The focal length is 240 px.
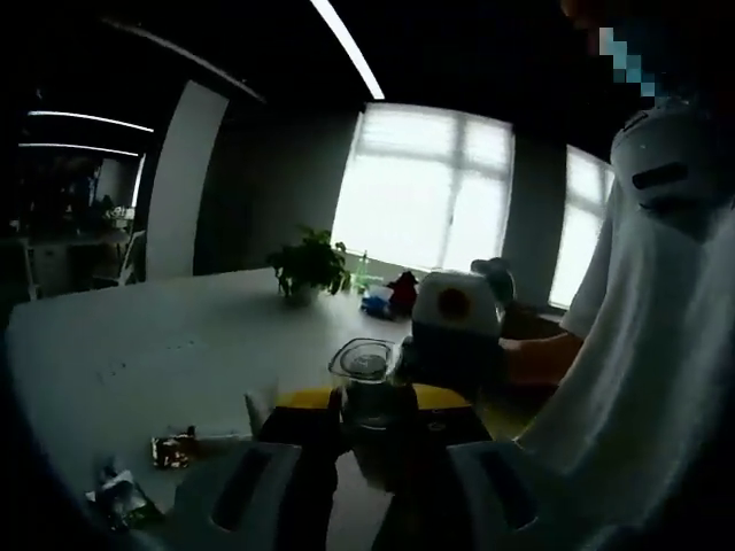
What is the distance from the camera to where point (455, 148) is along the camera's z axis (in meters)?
2.237

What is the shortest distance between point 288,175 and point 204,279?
206.4 cm

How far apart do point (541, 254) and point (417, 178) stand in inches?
60.50

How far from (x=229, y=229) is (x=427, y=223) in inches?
103.02

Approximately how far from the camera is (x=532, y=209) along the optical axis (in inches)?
81.02

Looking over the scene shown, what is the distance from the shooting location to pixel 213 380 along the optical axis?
419mm

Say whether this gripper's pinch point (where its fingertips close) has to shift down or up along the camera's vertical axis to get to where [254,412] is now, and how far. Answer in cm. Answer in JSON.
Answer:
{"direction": "down", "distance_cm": 10.5}

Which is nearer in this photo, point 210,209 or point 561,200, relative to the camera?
point 561,200

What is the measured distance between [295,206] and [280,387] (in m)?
2.557

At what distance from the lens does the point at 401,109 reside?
2326 millimetres

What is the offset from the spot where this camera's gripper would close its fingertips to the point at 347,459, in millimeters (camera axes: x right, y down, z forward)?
(-41, 264, 205)

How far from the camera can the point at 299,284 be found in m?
1.022

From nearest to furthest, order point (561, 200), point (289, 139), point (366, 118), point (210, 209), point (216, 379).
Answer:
point (216, 379) → point (561, 200) → point (366, 118) → point (289, 139) → point (210, 209)

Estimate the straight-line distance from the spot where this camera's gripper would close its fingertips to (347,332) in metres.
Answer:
0.792

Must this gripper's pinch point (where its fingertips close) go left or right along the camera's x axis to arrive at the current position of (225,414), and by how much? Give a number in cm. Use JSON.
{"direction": "left", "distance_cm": 27.4}

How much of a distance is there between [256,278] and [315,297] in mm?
472

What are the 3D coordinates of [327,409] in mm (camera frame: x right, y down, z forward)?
(-18, 55, 88)

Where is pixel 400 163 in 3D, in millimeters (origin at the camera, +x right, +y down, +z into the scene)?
(295, -1207, 2417)

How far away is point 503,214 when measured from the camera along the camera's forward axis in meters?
2.199

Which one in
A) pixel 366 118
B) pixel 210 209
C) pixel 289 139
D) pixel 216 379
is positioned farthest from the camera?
pixel 210 209

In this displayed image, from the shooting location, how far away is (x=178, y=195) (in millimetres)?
2010

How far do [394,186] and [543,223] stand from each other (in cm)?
165.4

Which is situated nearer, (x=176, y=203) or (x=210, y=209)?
(x=176, y=203)

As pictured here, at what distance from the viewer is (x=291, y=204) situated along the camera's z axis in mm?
2706

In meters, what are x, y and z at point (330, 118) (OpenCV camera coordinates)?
(-0.518, -1.912, 2.494)

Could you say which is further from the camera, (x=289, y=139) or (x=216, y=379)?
(x=289, y=139)

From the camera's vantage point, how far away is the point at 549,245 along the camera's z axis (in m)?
2.042
